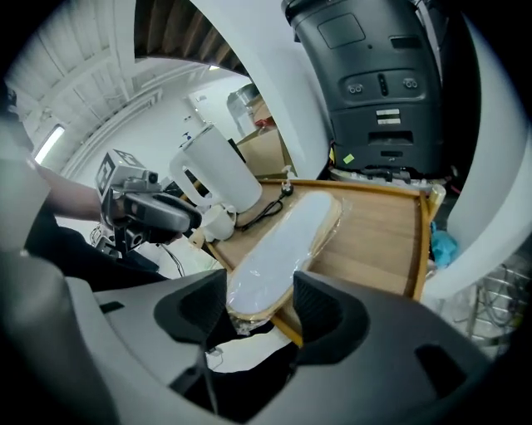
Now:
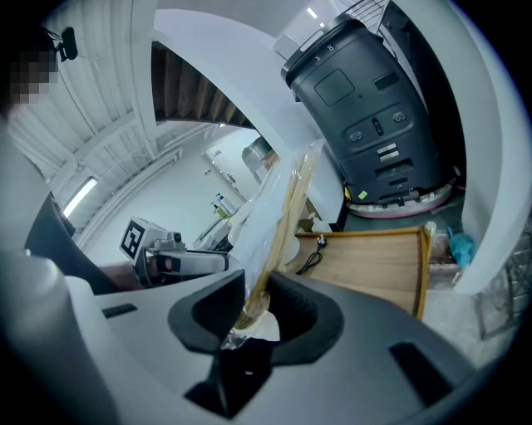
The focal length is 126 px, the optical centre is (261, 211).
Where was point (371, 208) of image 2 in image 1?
[355, 176]
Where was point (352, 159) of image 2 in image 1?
[345, 114]
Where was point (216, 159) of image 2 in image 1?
[200, 106]
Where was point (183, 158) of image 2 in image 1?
[161, 101]
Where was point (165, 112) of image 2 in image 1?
[147, 48]
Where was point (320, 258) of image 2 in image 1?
[280, 208]
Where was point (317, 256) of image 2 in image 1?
[278, 206]
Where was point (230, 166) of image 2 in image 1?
[214, 113]
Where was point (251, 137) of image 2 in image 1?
[241, 83]
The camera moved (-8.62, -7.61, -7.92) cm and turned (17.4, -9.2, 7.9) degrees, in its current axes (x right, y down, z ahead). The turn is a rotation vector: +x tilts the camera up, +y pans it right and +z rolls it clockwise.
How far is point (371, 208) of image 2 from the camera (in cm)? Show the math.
Same point in image 1: (355, 176)
Lens distortion: too large to triangulate
Depth ≈ 62.2 cm
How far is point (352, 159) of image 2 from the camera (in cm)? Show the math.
Same point in image 1: (345, 114)
Lens distortion: too large to triangulate
Depth ≈ 55.9 cm
